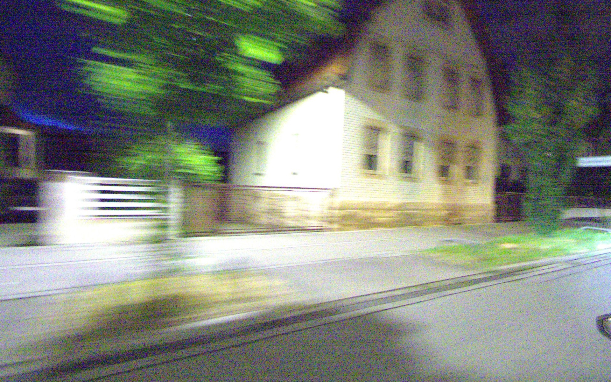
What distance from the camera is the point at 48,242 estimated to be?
21.5 feet

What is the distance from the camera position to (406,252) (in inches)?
278

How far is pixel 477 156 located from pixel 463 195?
1925 mm

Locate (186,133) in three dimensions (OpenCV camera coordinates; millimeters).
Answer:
(-1601, -753, 4133)

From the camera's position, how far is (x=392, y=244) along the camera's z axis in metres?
8.04

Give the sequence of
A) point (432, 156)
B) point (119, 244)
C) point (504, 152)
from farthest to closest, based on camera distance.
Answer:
point (504, 152) > point (432, 156) > point (119, 244)

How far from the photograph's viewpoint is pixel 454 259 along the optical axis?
661 centimetres

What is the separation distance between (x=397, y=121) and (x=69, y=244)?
33.9 feet

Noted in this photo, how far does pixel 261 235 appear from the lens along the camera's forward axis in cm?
841

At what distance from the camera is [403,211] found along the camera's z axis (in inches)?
465

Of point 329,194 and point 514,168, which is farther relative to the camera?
point 514,168

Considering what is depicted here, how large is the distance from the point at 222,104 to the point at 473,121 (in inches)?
523

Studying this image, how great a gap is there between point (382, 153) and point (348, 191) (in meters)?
1.99

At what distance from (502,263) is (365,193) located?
200 inches

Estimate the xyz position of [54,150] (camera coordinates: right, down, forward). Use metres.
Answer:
(-30.05, -4.84, 37.12)

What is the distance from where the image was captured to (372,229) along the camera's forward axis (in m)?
10.2

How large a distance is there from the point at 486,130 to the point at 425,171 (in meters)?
4.49

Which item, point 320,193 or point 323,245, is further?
point 320,193

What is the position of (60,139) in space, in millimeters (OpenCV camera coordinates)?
(-30179, -6282, 38270)

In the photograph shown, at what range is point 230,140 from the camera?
63.6 ft

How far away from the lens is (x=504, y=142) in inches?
887

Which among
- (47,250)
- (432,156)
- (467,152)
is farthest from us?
(467,152)
